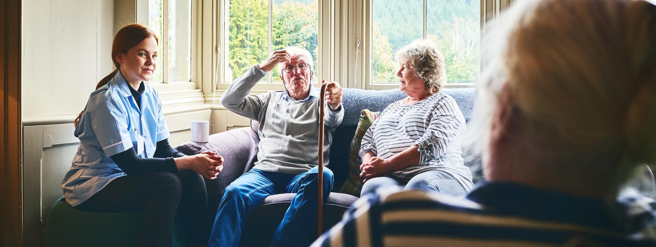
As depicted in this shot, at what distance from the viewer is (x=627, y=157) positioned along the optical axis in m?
0.45

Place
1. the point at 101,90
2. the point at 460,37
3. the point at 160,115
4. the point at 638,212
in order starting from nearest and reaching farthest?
the point at 638,212 < the point at 101,90 < the point at 160,115 < the point at 460,37

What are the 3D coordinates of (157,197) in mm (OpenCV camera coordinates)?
(-684, 297, 1829)

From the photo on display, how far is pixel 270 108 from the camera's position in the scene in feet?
8.46

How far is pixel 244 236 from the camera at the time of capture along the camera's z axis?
2.06 meters

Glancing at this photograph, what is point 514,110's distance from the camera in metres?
0.46

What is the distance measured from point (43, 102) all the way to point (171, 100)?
1023 millimetres

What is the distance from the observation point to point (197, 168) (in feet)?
6.59

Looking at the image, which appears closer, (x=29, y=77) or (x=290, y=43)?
(x=29, y=77)

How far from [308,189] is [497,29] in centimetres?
162

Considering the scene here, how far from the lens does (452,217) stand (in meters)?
0.43

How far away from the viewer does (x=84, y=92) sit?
7.38ft

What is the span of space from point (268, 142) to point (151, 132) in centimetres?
63

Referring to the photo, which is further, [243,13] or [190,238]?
[243,13]

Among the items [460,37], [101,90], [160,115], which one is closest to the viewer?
[101,90]

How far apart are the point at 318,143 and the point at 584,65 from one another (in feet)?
6.15

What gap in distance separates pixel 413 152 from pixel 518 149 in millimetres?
1653

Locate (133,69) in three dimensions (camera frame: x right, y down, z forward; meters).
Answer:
(-0.83, -0.23, 1.95)

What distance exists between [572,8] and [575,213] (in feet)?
0.64

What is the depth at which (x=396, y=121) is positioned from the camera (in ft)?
7.61

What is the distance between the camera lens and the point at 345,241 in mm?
443

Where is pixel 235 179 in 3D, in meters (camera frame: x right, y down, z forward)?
(-0.50, 0.30, 2.45)

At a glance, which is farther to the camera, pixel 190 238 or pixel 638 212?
pixel 190 238
